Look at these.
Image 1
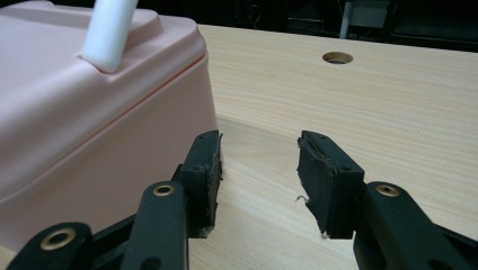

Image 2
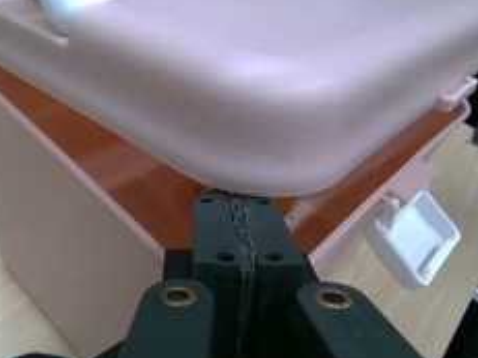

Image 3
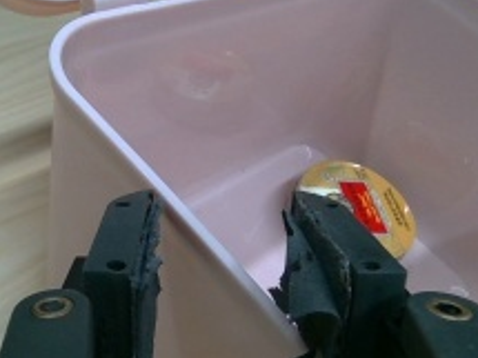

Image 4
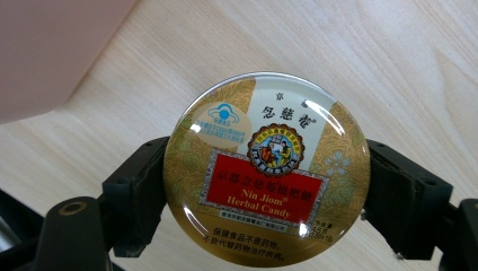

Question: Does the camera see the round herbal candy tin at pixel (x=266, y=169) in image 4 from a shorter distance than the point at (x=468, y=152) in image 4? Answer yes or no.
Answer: yes

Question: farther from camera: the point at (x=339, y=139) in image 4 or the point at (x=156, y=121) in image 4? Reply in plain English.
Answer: Looking at the point at (x=339, y=139) in image 4 and the point at (x=156, y=121) in image 4, the one further back is the point at (x=156, y=121) in image 4.

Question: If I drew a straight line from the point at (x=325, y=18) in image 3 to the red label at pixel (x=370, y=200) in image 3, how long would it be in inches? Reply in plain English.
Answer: The actual distance between the point at (x=325, y=18) in image 3 and the red label at pixel (x=370, y=200) in image 3 is close to 4.1 in.

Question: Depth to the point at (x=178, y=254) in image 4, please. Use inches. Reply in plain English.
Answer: Relative to the camera, the point at (x=178, y=254) in image 4 sits at a depth of 7.1 in.

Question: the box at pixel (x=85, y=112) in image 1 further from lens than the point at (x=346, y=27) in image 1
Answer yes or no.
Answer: no

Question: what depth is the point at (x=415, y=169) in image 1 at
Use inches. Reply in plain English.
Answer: Measured from the camera, the point at (x=415, y=169) in image 1 is 9.2 in away.

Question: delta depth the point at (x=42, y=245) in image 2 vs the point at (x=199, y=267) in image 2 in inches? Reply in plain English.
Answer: The extra depth of the point at (x=42, y=245) in image 2 over the point at (x=199, y=267) in image 2 is 4.2 in.

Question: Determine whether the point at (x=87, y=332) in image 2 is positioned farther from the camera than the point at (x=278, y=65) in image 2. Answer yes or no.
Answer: yes

